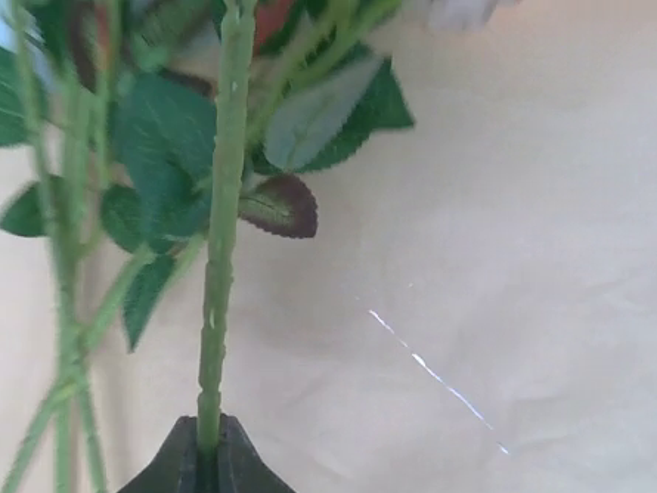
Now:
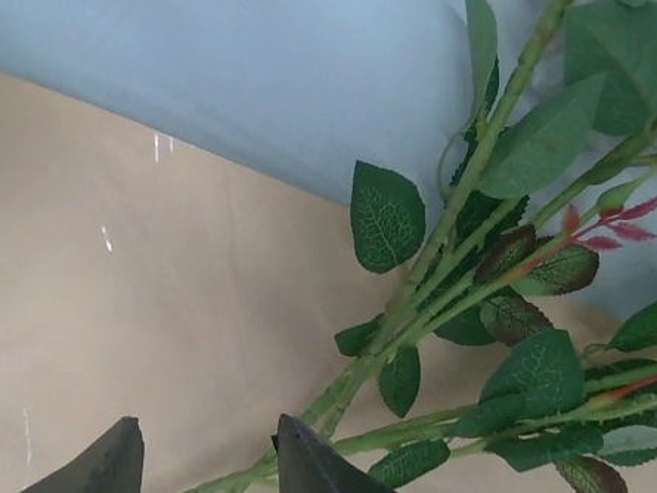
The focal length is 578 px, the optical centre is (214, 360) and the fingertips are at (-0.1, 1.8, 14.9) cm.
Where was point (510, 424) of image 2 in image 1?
[190, 198]
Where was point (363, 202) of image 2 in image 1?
out of view
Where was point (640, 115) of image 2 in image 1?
out of view
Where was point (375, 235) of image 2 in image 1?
out of view
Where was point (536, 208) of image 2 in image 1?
out of view
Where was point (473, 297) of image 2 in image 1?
[98, 101]
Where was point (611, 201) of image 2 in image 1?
out of view
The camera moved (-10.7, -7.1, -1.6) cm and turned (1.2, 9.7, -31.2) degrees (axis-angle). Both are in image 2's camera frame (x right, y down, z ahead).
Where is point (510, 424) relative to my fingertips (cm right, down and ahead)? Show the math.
Match in image 1: (190, 198)
Lens distortion: small
Without the rotation = (190, 198) rotated by (-1.2, -9.7, 31.2) degrees = (181, 194)
Shift in x = 181 − 510 = -329 px
Pixels from centre = 181 − 214 = -33 px
Depth = (focal length × move right − pixels from centre × move ahead) ÷ shift = (578 × (-10.7) − (-33) × (-1.6)) ÷ (-329) = (-6184.6 − 52.8) ÷ (-329) = -6237.4 ÷ (-329) = 19.0 cm
Right of the camera = (x − centre x) × depth ÷ focal length = (510 − 214) × 19.0 ÷ 578 = 9.7 cm
Down from the camera = (y − centre y) × depth ÷ focal length = (424 − 360) × 19.0 ÷ 578 = 2.1 cm
Offset = (right, down, depth) − fingertips = (9.7, 2.1, 19.0) − (-0.1, 1.8, 14.9) = (9.8, 0.3, 4.1) cm
Between the fingers? no
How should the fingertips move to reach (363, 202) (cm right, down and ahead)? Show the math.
Match in image 1: out of view, so can't triangulate
Estimated depth ≈ 18.8 cm
Right of the camera = (x − centre x) × depth ÷ focal length = (363 − 214) × 18.8 ÷ 578 = 4.8 cm
Down from the camera = (y − centre y) × depth ÷ focal length = (202 − 360) × 18.8 ÷ 578 = -5.1 cm
Offset = (right, down, depth) − fingertips = (4.8, -5.1, 18.8) − (-0.1, 1.8, 14.9) = (4.9, -6.9, 3.9) cm
Between the fingers? no
